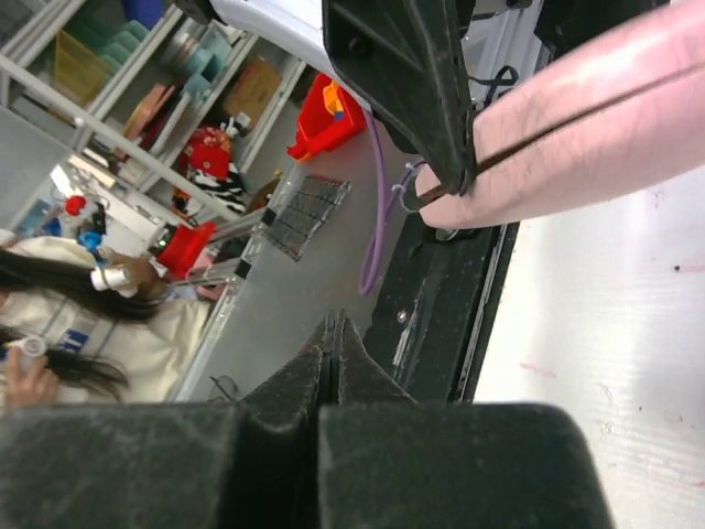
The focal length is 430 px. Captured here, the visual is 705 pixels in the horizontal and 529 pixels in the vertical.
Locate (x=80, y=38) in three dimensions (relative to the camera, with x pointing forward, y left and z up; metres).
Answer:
(1.792, 1.152, 0.960)

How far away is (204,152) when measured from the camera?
6.290 ft

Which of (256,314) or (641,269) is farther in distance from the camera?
(256,314)

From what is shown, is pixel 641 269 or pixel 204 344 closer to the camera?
pixel 641 269

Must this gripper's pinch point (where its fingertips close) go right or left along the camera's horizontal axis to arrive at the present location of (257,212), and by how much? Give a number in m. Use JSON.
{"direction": "left", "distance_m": 0.186}

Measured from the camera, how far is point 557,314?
1.022ft

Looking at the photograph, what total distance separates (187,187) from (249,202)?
11.54 inches

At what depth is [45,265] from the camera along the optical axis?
2.732 ft

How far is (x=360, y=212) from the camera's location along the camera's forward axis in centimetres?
59.7

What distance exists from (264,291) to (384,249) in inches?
10.33

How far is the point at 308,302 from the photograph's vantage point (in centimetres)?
57.7

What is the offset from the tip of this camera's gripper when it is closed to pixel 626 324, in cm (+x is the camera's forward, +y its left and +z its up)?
(12.4, -17.9, -1.7)

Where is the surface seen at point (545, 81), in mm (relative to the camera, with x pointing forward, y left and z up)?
(89, -39, 38)

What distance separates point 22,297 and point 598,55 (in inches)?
39.63

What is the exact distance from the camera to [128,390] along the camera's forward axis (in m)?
0.897

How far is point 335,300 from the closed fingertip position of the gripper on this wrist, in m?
0.385

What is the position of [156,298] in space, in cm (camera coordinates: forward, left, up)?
(96.1, 44.3, -7.0)

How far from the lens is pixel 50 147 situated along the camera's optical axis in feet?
6.259

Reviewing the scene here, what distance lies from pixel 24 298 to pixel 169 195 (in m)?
1.274

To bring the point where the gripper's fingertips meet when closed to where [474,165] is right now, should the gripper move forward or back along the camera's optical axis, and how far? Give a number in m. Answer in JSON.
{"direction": "back", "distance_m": 0.024}

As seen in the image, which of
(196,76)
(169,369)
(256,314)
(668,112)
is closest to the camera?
(668,112)

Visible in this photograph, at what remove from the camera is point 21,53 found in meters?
1.649

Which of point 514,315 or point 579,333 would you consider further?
point 514,315

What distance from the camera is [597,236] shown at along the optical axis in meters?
0.320

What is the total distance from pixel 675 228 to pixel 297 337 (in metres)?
0.406

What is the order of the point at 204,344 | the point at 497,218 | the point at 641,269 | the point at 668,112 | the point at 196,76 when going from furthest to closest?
1. the point at 196,76
2. the point at 204,344
3. the point at 641,269
4. the point at 497,218
5. the point at 668,112

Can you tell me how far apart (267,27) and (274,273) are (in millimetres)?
373
